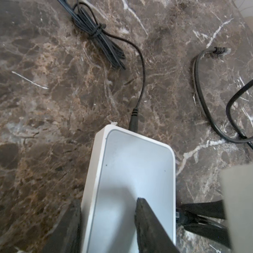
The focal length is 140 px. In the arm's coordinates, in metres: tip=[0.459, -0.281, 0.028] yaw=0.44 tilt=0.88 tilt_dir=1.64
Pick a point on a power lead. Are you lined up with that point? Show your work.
Power lead: at (134, 118)
Going straight down, the gripper lands at: (106, 208)
Error right in the picture ≈ 0.032 m
Error up in the picture ≈ 0.068 m
Picture right, in the arm's axes = (cos(yaw), sin(yaw)) = (cos(0.44), sin(0.44)) = (0.905, 0.426)
Picture up, in the arm's axes = (-sin(yaw), cos(yaw)) = (-0.426, 0.905)
Move = error right × picture right + error up × picture up = 0.032 × (0.905, 0.426) + 0.068 × (-0.426, 0.905) = (0.000, 0.075) m
New position = tip + move = (0.459, -0.281) + (0.000, 0.075) = (0.459, -0.206) m
Distance to move = √(0.000² + 0.075²) = 0.075 m
Lined up (within 0.02 m)? 0.075 ≥ 0.02, so no
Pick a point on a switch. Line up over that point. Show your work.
Switch: at (133, 166)
Going straight down, the gripper lands at: (106, 208)
Error right in the picture ≈ 0.018 m
Error up in the picture ≈ 0.025 m
Picture right, in the arm's axes = (cos(yaw), sin(yaw)) = (cos(0.44), sin(0.44)) = (0.905, 0.426)
Picture up, in the arm's axes = (-sin(yaw), cos(yaw)) = (-0.426, 0.905)
Move = error right × picture right + error up × picture up = 0.018 × (0.905, 0.426) + 0.025 × (-0.426, 0.905) = (0.006, 0.030) m
New position = tip + move = (0.459, -0.281) + (0.006, 0.030) = (0.465, -0.251) m
Distance to move = √(0.006² + 0.030²) = 0.031 m
Lined up before moving (within 0.02 m)? 0.031 ≥ 0.02, so no
